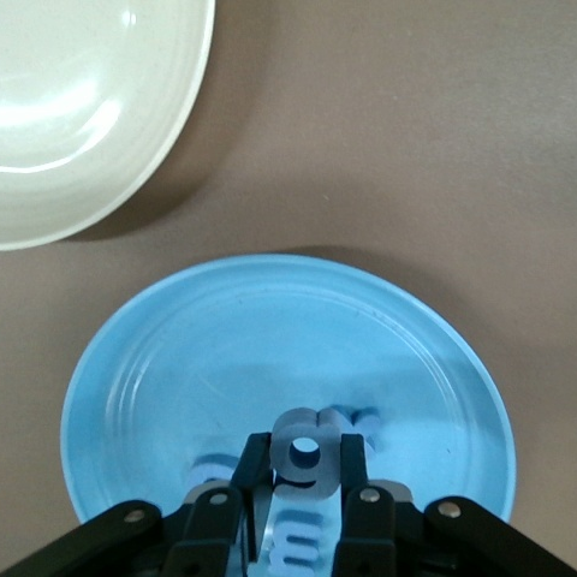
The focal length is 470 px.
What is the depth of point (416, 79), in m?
0.182
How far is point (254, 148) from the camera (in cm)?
19.3
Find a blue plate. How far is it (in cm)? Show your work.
Position in the image: (238, 341)
Edge pixels: (68, 387), (494, 386)
Apparent size = √((494 - 68)² + (387 - 386)²) = 426 px
True size ≈ 17.5 cm
Depth = focal length · true size / apparent size = 470 · 17.5 / 426 = 19.3 cm
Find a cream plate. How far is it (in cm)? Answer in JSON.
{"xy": [72, 93], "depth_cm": 18.9}
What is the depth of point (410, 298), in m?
0.175
